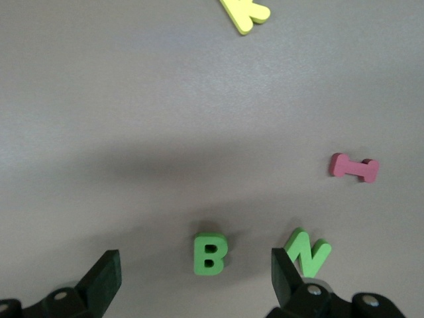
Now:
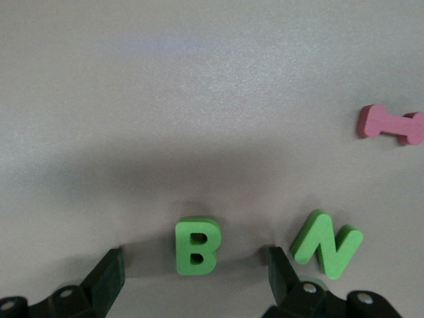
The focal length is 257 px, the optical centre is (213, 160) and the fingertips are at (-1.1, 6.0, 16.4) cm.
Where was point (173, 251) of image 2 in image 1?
[191, 257]
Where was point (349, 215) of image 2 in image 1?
[322, 232]
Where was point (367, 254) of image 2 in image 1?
[335, 260]
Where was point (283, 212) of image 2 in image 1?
[274, 229]
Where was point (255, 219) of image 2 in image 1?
[253, 233]
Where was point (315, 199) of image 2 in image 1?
[297, 220]
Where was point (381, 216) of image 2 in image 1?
[345, 233]
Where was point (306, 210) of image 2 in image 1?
[290, 228]
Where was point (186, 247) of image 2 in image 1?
[201, 255]
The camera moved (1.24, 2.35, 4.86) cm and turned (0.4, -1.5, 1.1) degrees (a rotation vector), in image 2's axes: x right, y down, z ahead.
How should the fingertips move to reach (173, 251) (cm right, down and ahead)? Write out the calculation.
In image 1: (191, 257)
Lens distortion: small
Corrected for the turn = (191, 257) rotated by (-0.4, 1.5, -1.1) degrees = (200, 259)
Shift in x = 200 - 173 = 27 px
Pixels from centre = 200 - 213 = -13 px
Depth = (focal length * move right - pixels from centre * move ahead) / shift = (257 * 1.24 - (-13) * 4.86) / 27 = (318.68 - (-63.18)) / 27 = 381.86 / 27 = 14.1 cm
Right of the camera = (x - centre x) * depth / focal length = (173 - 213) * 14.1 / 257 = -2.2 cm
Down from the camera = (y - centre y) * depth / focal length = (251 - 160) * 14.1 / 257 = 5.0 cm
Offset = (right, down, depth) - fingertips = (-2.2, 5.0, 14.1) - (-1.1, 6.0, 16.4) = (-1.1, -1.0, -2.3) cm
Would closing now pinch that exact spot? maybe
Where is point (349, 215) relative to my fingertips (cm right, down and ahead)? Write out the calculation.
In image 1: (322, 232)
Lens distortion: small
Corrected for the turn = (322, 232) rotated by (-0.4, 1.5, -1.1) degrees = (332, 233)
Shift in y = 233 - 215 = 18 px
Pixels from centre = 233 - 160 = 73 px
Depth = (focal length * move down - pixels from centre * move ahead) / shift = (257 * 2.35 - 73 * 4.86) / 18 = (603.95 - 354.78) / 18 = 249.17 / 18 = 13.8 cm
Right of the camera = (x - centre x) * depth / focal length = (349 - 213) * 13.8 / 257 = 7.3 cm
Down from the camera = (y - centre y) * depth / focal length = (215 - 160) * 13.8 / 257 = 3.0 cm
Offset = (right, down, depth) - fingertips = (7.3, 3.0, 13.8) - (-1.1, 6.0, 16.4) = (8.4, -3.0, -2.6) cm
Would closing now pinch that exact spot? no
